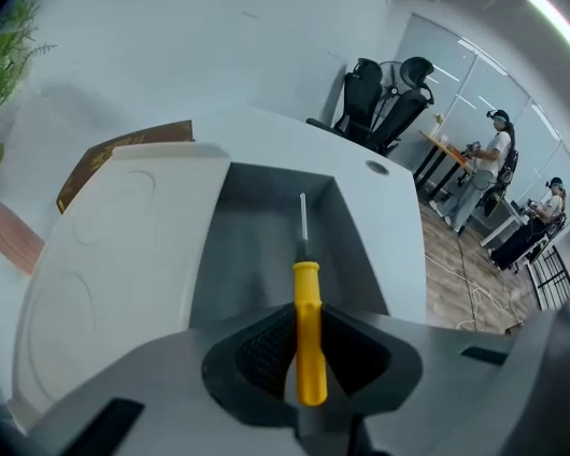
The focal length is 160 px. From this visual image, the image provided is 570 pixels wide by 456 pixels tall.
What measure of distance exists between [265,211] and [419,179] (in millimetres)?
2851

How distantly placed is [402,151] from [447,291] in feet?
7.49

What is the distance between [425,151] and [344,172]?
2.90 meters

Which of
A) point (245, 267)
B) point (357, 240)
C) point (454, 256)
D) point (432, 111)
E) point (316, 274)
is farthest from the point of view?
point (432, 111)

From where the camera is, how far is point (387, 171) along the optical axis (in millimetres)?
352

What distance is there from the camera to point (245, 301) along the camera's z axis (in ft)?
0.45

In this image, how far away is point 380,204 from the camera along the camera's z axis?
10.05 inches

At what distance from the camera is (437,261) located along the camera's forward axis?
3.701 ft

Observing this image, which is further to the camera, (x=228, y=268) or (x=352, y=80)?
(x=352, y=80)

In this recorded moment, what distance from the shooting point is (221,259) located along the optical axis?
154 mm

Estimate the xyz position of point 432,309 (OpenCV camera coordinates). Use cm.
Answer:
(107.4, 62.2, 84.2)

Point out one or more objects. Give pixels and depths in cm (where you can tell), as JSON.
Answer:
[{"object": "grey container", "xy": [245, 258], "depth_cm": 16.1}, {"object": "screwdriver", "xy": [304, 290], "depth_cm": 10.6}, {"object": "pale lid", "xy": [125, 258]}]

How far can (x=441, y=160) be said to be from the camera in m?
1.43

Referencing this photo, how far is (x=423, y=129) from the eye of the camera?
5.710ft

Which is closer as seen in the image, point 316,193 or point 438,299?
point 316,193

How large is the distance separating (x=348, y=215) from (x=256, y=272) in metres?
0.10

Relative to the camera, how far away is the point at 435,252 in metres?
1.20

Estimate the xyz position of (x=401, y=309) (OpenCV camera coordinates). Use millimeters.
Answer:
(129, 94, 145)
